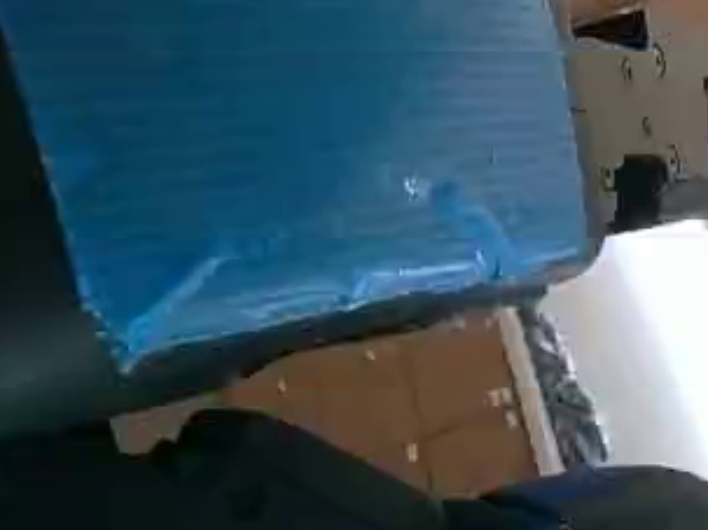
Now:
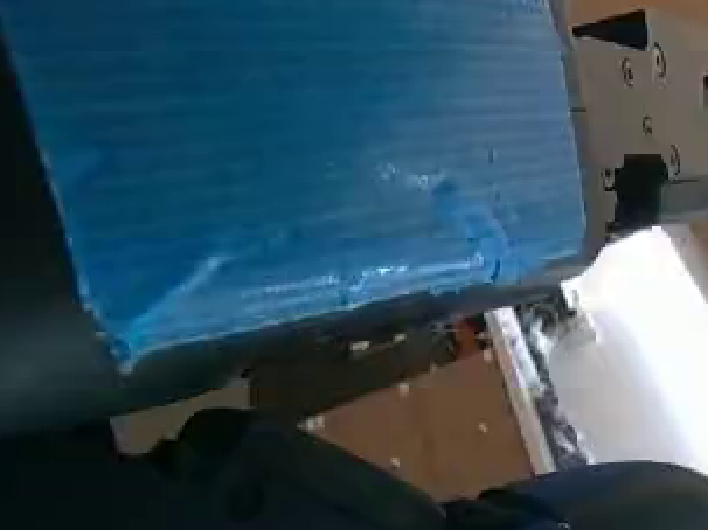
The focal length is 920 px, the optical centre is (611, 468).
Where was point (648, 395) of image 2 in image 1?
[631, 299]
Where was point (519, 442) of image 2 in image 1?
[498, 341]
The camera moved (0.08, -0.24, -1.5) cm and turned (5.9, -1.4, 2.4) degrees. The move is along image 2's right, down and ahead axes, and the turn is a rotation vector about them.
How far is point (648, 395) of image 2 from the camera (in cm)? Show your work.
Match in image 1: (631, 299)
Lens distortion: small
Without the rotation = (631, 299) rotated by (-5.9, 1.4, -2.4) degrees = (648, 394)
Parallax in y = 394 - 395 = -1 px, too small to triangulate
Depth ≈ 292.1 cm
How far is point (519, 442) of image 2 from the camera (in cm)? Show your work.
Match in image 1: (498, 341)
Lens distortion: small
Without the rotation = (498, 341) rotated by (-5.9, 1.4, -2.4) degrees = (518, 441)
Parallax in x = 518 - 519 = -1 px, too small to triangulate
Depth ≈ 255.2 cm
